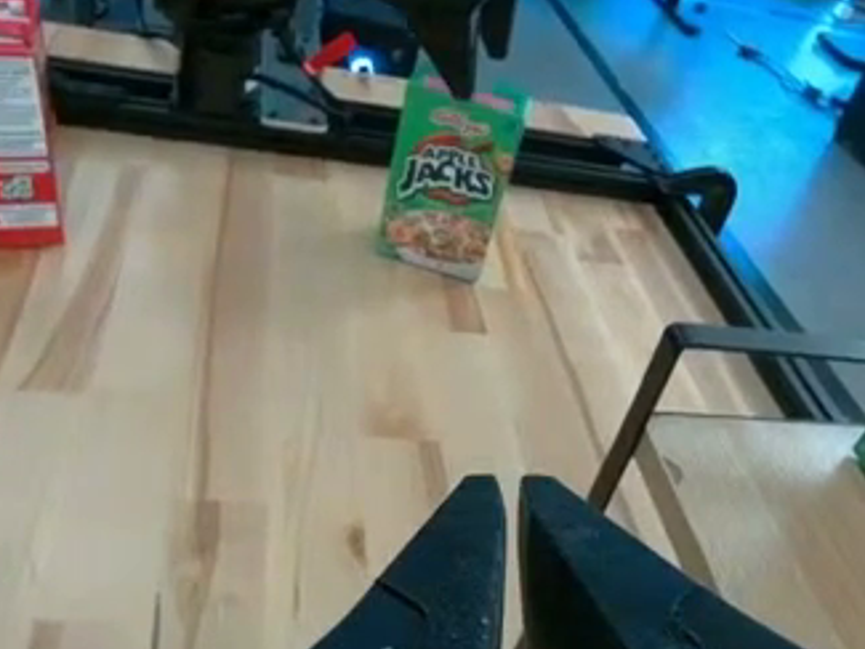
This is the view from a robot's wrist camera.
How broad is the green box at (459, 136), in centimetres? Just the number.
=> 7.2
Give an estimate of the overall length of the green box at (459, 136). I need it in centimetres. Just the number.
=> 11.3
